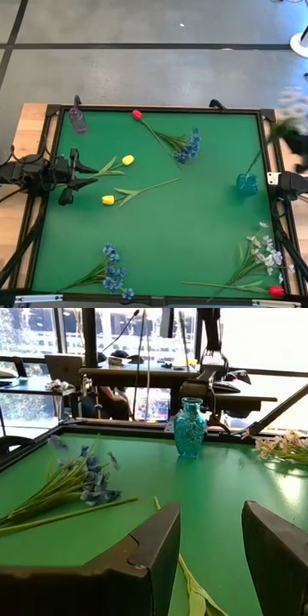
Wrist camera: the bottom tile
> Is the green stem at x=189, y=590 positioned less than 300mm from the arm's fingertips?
yep
